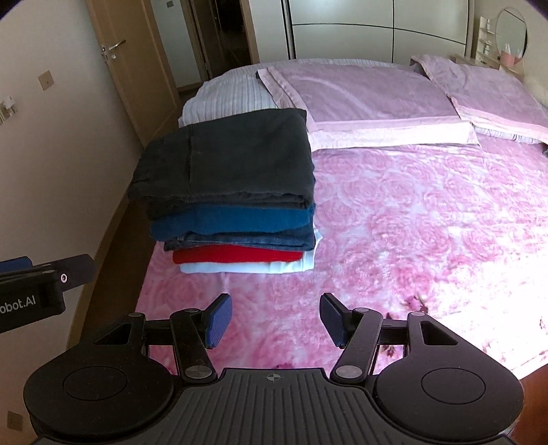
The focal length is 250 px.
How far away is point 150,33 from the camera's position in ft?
4.340

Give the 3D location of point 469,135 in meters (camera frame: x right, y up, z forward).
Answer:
(0.668, 0.352, 0.641)

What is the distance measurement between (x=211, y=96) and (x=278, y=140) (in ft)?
1.823

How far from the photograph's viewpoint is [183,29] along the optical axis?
2.084 meters

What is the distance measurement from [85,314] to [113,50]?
1.559m

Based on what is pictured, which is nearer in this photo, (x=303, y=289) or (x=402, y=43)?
(x=303, y=289)

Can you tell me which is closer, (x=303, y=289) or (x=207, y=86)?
(x=303, y=289)

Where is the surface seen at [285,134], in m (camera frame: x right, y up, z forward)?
(0.017, 0.166, 0.389)

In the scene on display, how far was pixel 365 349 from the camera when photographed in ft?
0.224

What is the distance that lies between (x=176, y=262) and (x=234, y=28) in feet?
13.036

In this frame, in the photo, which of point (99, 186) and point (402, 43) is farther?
point (402, 43)

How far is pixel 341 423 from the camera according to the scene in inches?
1.59

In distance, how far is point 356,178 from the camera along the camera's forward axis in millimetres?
640

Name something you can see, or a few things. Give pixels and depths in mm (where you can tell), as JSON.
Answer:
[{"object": "pink floral bedspread", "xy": [393, 239], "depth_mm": 503}, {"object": "pillow", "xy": [496, 92]}, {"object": "folded lilac blanket", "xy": [370, 99], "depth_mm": 651}]

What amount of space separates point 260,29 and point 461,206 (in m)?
1.884

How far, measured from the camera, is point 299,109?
0.448m

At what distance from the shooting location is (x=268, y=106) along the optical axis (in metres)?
0.717

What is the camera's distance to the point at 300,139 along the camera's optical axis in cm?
38.0
